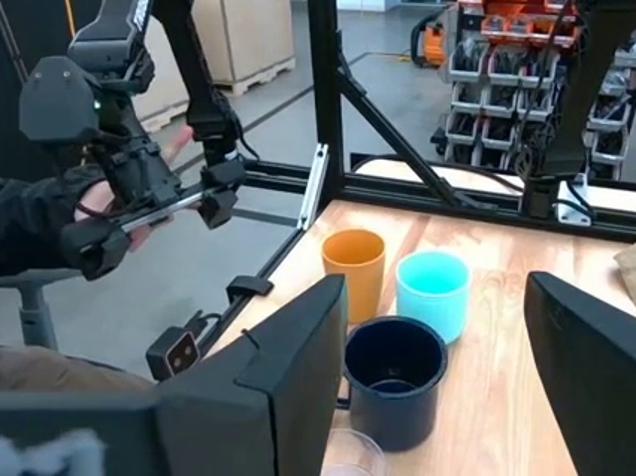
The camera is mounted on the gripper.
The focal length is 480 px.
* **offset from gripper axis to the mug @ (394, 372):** 0.4 cm to the left / 28.1 cm down
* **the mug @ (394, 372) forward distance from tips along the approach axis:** 31.6 cm
